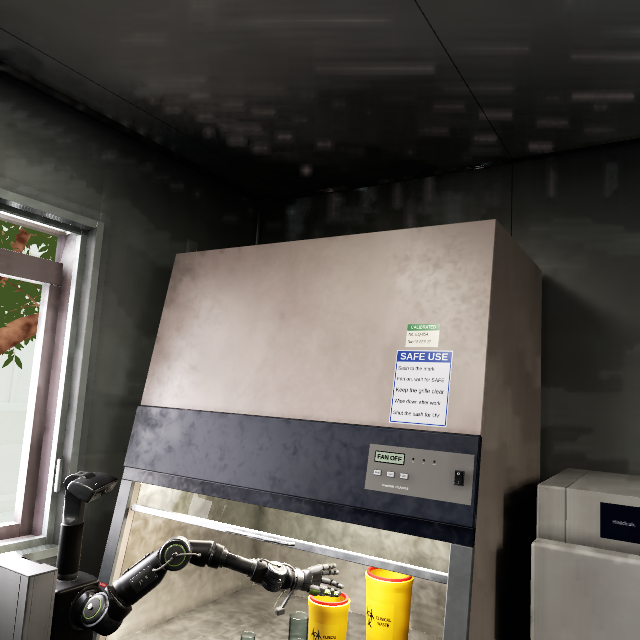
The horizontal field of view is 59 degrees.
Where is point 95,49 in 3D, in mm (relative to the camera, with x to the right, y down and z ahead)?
(-710, -855, 1784)

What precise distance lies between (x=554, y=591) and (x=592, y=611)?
0.092 m

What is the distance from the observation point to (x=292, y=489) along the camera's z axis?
1693mm

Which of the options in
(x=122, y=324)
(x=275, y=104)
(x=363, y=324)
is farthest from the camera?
(x=122, y=324)

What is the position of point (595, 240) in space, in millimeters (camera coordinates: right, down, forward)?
(1068, -308, 2188)

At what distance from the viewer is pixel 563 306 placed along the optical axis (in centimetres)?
221.5

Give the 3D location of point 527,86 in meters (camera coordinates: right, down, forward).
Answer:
(0.680, -0.765, 1.848)

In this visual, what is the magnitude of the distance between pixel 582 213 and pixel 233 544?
2036 millimetres

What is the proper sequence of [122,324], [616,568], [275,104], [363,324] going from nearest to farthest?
[616,568] < [363,324] < [275,104] < [122,324]

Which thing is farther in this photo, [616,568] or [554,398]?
[554,398]

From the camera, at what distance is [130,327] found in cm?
234.4

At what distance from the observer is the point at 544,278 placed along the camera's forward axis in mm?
2267

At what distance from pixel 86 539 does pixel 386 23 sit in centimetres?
206.3

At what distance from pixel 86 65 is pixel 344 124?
928 millimetres

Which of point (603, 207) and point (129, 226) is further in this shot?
point (129, 226)

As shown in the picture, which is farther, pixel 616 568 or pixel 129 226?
pixel 129 226

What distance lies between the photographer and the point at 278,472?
1736 millimetres

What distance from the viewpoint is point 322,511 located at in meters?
1.630

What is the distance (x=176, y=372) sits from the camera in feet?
6.920

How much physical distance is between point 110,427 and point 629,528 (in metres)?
1.820

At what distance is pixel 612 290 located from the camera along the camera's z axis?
2.133 m

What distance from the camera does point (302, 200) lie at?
2.957 meters

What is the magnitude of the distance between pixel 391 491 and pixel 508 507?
0.426 m
